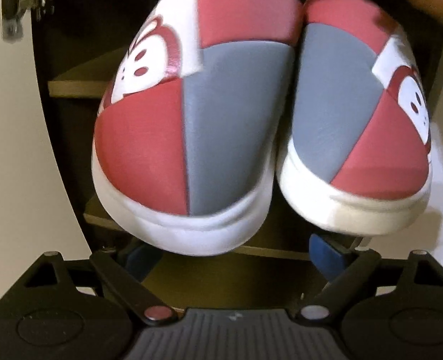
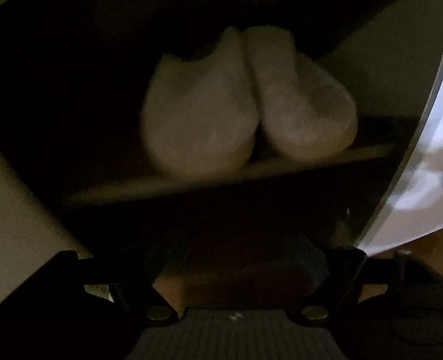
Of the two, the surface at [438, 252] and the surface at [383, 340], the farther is the surface at [438, 252].
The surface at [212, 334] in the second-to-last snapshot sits 55mm from the camera.
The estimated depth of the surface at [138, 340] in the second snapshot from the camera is 52mm.
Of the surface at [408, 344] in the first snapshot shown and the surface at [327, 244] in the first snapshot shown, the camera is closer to the surface at [408, 344] in the first snapshot shown.
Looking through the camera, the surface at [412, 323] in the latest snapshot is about 46mm away.
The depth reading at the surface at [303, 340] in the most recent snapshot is 50mm.
